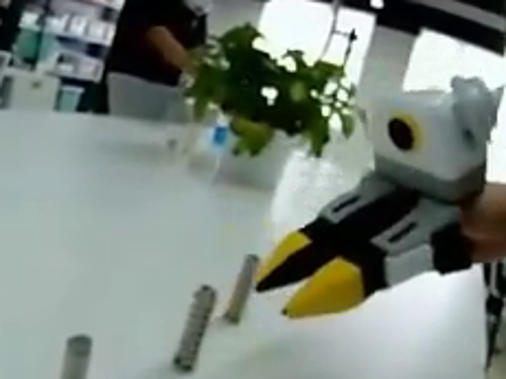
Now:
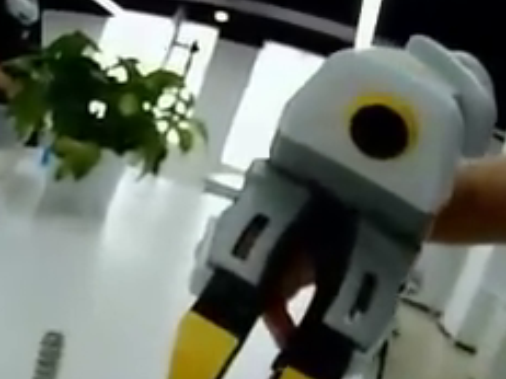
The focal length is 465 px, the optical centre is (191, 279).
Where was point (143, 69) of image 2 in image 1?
[308, 59]
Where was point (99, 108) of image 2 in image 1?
[271, 93]
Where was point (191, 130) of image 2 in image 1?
[353, 116]
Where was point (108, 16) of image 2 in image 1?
[265, 0]
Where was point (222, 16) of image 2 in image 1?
[378, 3]
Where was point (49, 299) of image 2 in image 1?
[235, 247]
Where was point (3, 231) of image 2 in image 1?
[191, 194]
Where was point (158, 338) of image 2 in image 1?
hidden
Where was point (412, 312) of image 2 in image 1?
out of view
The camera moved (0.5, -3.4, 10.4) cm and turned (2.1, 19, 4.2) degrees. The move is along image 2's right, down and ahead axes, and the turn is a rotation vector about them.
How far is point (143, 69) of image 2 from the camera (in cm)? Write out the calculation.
In image 1: (308, 59)
Lens distortion: too large to triangulate
Depth by eye ≈ 78.6 cm
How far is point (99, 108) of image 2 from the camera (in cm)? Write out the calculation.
In image 1: (271, 93)
Lens distortion: too large to triangulate
Depth by eye ≈ 77.3 cm
